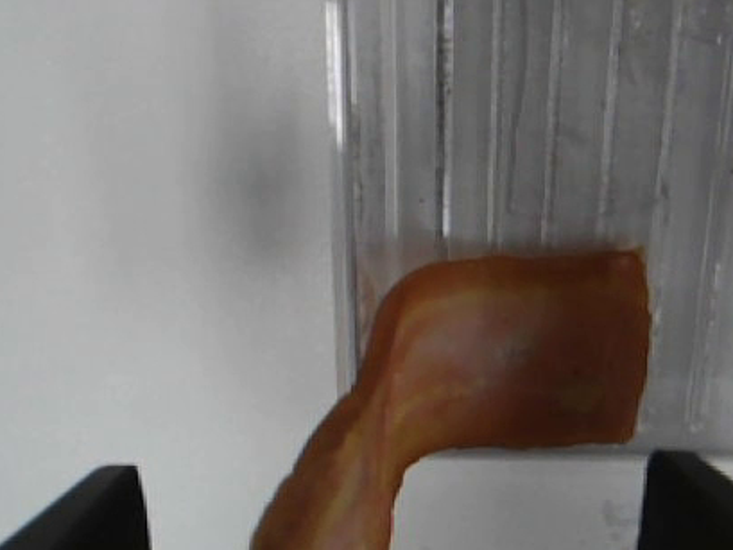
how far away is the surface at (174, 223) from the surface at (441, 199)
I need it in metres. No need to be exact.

0.05 m

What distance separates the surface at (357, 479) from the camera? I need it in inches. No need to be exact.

5 in

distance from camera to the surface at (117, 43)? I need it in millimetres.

171 mm

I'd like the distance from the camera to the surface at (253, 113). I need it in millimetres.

174 mm

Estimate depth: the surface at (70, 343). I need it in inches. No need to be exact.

8 in

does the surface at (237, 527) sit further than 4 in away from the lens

yep

